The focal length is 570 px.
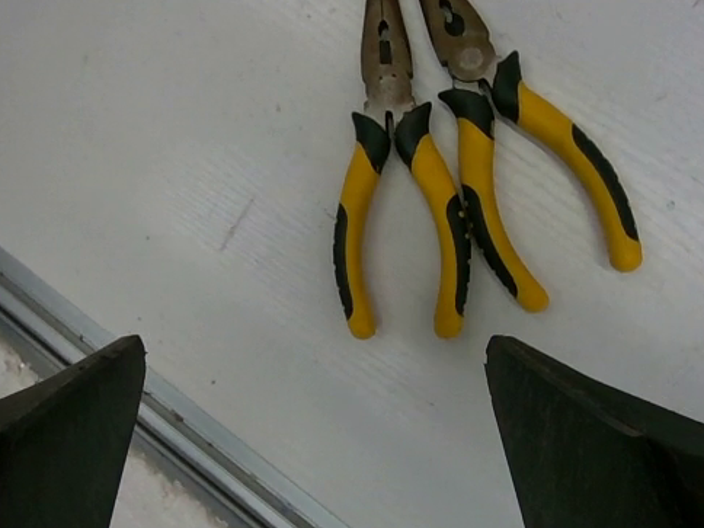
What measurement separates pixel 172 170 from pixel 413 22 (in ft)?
0.421

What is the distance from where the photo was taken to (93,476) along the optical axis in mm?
113

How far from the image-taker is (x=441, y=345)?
9.90 inches

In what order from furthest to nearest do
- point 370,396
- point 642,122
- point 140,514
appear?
point 140,514 → point 370,396 → point 642,122

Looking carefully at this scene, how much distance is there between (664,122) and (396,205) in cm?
10.8

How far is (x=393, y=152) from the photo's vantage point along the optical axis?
0.245 metres

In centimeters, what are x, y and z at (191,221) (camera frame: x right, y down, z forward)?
(-7.7, -2.0, 26.9)

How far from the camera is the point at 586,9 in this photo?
0.228m

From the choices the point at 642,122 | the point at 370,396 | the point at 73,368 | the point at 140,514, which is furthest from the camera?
the point at 140,514

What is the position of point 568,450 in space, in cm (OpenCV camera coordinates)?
(3.8, 3.3, 10.3)

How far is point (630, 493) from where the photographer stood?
83mm

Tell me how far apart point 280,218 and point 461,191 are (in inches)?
3.21

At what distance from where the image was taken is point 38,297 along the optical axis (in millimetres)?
293

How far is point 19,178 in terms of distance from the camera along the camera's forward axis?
11.28 inches

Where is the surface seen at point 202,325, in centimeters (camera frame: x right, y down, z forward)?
(-7.2, 3.0, 27.3)

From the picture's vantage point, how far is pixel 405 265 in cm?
25.1

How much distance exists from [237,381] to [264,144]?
0.370 ft

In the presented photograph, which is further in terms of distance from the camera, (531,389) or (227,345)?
(227,345)

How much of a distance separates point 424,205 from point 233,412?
0.134 metres

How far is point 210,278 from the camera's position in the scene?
270 mm

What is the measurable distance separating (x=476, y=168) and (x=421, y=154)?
2.2 cm

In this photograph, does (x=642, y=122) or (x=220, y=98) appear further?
(x=220, y=98)

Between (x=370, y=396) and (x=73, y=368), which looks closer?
(x=73, y=368)
